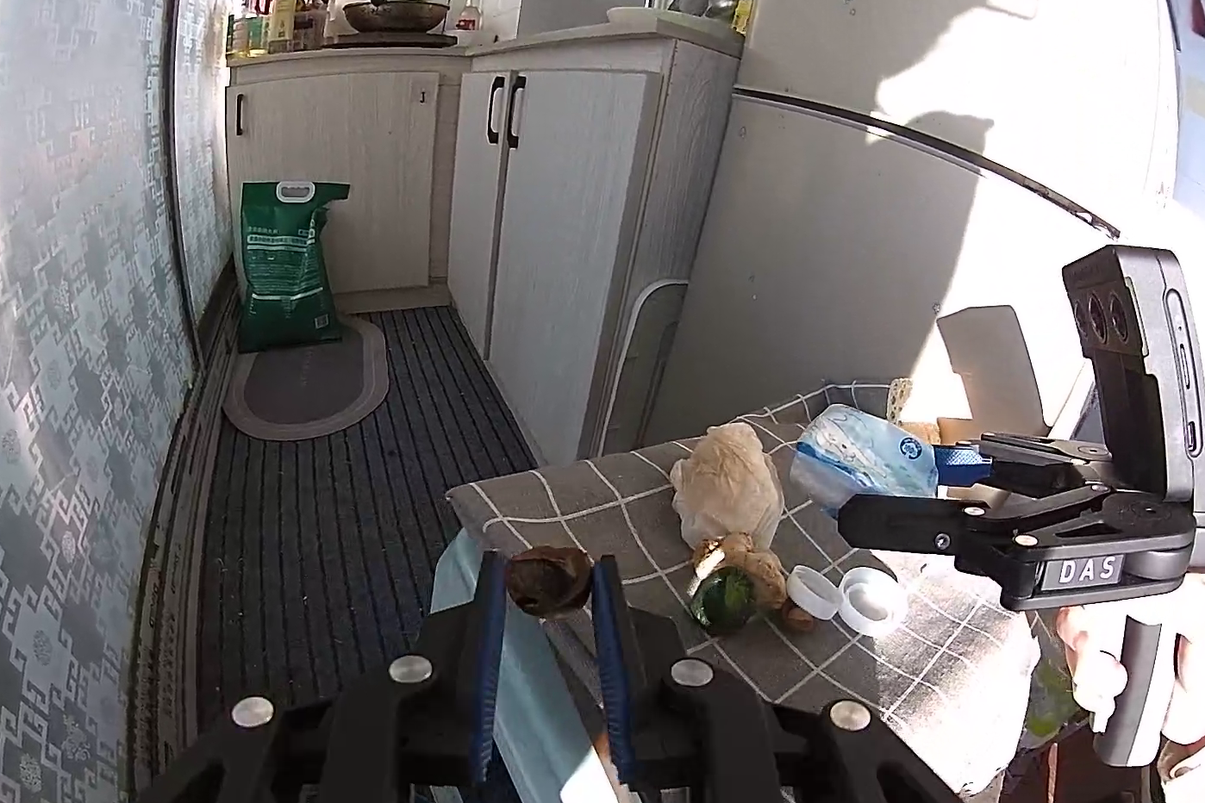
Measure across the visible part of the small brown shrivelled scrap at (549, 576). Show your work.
Real span ≈ 1.7 cm
Edges: (549, 545), (549, 619)
Apparent span = 619 − 545 = 74 px
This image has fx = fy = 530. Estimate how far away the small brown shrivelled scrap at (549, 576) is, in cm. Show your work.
Distance = focal length × real span / apparent span = 530 × 1.7 / 74 = 12.2 cm
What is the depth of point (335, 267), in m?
1.268
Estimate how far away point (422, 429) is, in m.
1.008
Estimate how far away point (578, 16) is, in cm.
105.6
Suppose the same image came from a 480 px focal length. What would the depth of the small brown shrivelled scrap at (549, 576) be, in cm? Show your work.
Distance = focal length × real span / apparent span = 480 × 1.7 / 74 = 11.0 cm
